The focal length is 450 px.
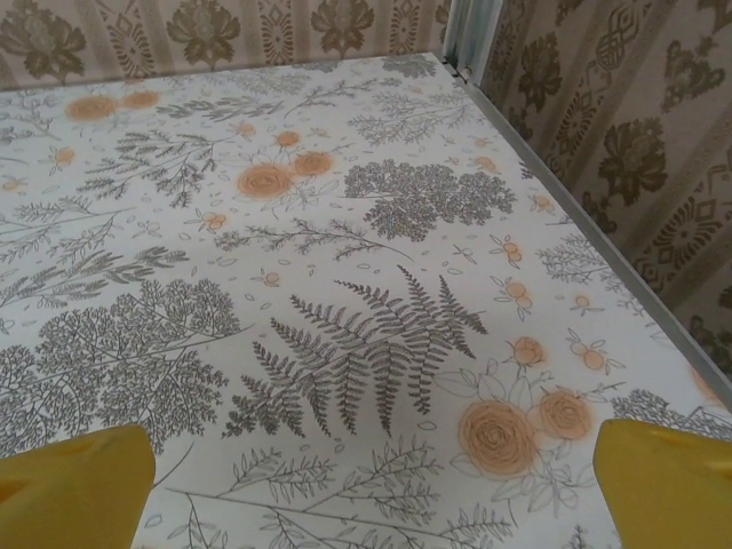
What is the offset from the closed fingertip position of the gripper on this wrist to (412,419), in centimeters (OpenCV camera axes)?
(2.1, 4.0, 13.9)

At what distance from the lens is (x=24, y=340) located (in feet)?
0.800

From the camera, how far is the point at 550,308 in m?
0.283

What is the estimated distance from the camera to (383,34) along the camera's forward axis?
0.497 meters

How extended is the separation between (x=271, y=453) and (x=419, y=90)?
1.177 feet

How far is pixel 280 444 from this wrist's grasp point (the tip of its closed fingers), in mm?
142

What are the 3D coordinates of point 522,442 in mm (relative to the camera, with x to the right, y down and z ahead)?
(78, 86, 228)

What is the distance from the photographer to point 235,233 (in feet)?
0.997

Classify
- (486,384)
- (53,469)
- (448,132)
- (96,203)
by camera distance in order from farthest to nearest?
(448,132)
(96,203)
(486,384)
(53,469)

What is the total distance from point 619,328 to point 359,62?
0.358m

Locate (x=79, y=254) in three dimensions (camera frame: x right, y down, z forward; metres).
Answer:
(-0.186, -0.013, 0.283)

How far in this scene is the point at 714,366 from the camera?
309 mm

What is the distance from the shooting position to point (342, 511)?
20.2 centimetres

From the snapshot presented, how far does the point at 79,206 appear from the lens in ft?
1.017

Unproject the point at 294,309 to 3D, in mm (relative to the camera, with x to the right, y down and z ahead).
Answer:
(-45, 21, 269)

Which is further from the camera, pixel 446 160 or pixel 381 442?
pixel 446 160

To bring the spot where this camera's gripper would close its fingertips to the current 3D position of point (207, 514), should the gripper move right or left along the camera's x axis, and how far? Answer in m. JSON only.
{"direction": "left", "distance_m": 0.074}

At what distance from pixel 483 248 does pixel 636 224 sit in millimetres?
148

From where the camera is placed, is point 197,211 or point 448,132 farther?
point 448,132

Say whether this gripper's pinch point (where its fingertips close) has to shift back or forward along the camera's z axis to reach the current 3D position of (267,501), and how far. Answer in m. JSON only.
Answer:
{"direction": "forward", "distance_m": 0.110}

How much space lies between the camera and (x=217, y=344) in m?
0.251

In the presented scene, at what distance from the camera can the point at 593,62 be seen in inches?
14.54

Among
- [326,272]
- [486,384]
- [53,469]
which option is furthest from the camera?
[326,272]

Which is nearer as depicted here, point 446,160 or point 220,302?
point 220,302

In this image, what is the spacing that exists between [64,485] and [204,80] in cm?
43.0

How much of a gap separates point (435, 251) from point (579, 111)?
0.212 metres

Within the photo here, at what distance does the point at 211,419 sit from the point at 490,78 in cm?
47.3
